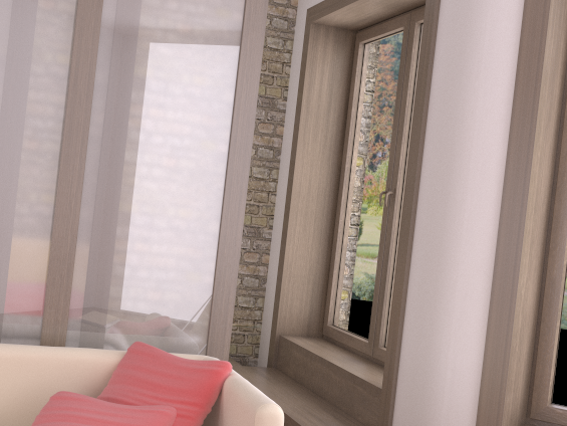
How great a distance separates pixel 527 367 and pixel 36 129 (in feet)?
8.27

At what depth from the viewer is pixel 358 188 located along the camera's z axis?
6248 millimetres

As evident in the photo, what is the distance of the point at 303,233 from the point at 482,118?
253 centimetres

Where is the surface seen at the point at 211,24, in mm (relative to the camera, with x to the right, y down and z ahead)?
(-309, -802, 3797)

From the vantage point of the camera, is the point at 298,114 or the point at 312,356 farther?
the point at 298,114

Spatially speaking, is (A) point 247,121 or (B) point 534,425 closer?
(A) point 247,121

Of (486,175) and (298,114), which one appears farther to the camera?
(298,114)

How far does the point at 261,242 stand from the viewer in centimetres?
687

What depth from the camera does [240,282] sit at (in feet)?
22.4

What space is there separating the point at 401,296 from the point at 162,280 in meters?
1.45

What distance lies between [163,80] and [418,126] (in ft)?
5.07

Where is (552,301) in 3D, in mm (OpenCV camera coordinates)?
(1297, 429, 4309)

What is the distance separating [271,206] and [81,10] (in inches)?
136

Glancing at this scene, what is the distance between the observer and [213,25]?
12.5 feet

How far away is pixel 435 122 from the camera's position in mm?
4579

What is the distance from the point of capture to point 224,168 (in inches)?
151

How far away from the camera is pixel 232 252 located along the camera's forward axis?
385 centimetres

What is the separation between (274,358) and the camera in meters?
6.48

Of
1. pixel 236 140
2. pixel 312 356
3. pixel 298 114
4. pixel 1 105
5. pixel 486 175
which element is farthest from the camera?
pixel 298 114

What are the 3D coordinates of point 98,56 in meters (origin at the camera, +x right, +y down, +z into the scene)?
(-0.76, -0.64, 3.65)

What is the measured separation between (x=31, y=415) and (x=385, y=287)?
2798mm

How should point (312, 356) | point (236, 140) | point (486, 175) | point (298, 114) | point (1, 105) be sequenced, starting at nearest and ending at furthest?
point (1, 105)
point (236, 140)
point (486, 175)
point (312, 356)
point (298, 114)

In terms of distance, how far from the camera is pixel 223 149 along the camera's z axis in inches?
151
